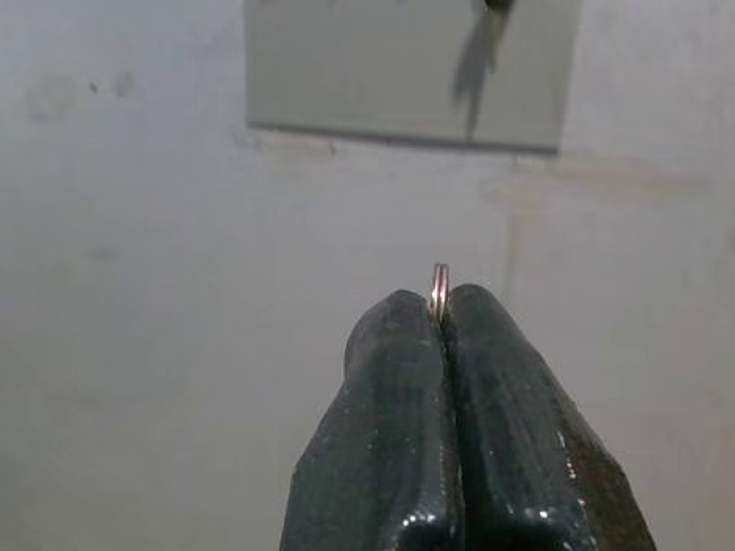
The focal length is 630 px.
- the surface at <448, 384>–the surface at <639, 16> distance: 50.3 cm
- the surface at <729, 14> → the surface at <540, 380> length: 51.1 cm
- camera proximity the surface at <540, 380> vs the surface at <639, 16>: The surface at <540, 380>
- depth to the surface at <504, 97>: 52.7 cm
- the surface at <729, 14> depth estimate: 46.5 cm
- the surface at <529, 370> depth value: 7.1 cm
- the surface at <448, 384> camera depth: 7.2 cm
